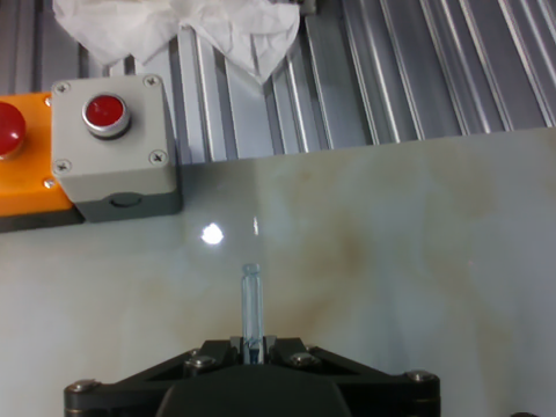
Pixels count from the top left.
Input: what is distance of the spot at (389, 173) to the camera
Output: 17.2 inches.
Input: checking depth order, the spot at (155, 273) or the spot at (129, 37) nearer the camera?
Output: The spot at (155, 273).
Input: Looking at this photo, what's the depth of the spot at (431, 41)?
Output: 19.5 inches.
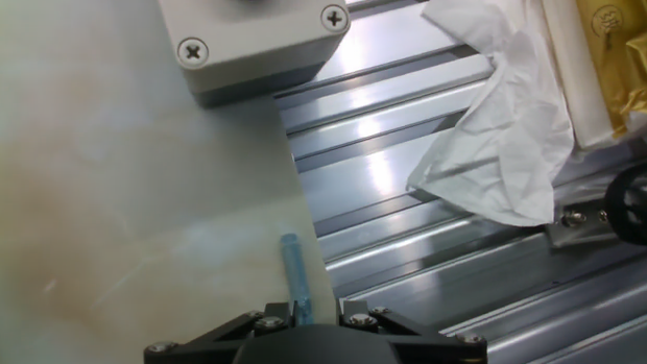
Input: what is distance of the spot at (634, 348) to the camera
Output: 12.2 inches.
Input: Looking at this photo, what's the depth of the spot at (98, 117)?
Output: 10.1 inches.
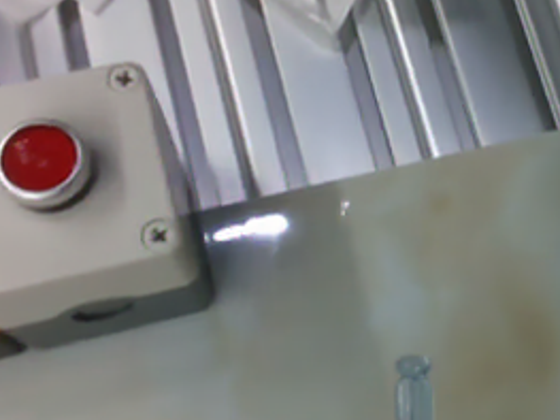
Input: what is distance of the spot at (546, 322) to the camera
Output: 15.6 inches.
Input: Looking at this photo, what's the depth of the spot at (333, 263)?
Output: 16.2 inches.
